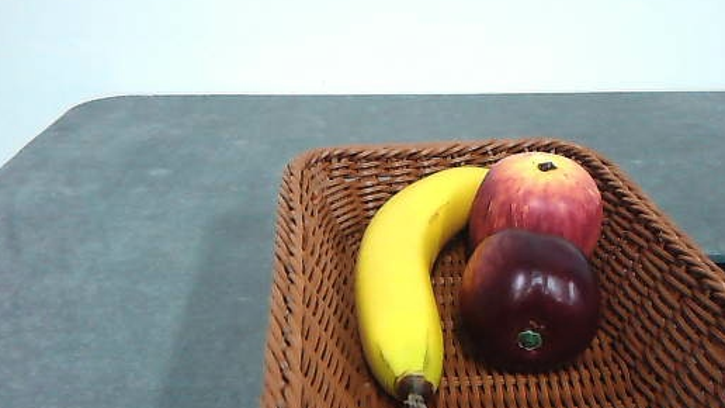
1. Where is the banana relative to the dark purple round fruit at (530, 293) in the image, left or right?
Left
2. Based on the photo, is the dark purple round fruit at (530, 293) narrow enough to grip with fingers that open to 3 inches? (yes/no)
Yes
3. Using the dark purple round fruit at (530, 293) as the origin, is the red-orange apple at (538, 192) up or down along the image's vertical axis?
Up
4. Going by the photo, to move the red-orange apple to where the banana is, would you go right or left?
Left
